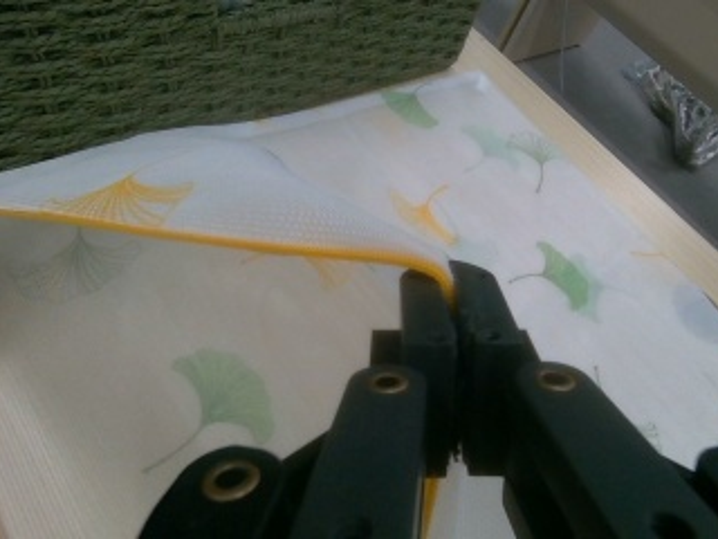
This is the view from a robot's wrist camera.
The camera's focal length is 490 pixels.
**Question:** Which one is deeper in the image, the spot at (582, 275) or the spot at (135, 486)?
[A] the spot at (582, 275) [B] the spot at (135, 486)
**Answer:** [A]

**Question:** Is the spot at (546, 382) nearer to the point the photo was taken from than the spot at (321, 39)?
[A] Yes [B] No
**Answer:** [A]

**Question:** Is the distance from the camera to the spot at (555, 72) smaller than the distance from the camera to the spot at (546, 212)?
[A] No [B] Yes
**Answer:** [A]

